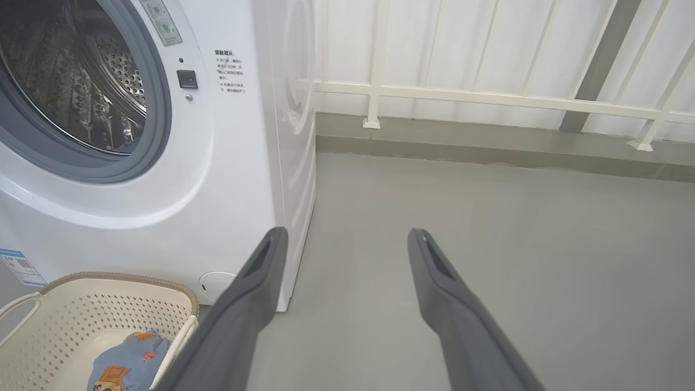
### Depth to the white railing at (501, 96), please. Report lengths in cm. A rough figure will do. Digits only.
120

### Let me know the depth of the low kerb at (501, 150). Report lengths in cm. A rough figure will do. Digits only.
118

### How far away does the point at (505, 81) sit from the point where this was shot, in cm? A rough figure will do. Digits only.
123

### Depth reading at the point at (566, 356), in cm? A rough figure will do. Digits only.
57

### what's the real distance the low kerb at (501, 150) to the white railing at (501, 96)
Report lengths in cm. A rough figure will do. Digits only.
21

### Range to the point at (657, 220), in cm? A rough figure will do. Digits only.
95

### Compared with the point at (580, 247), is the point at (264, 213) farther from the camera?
no

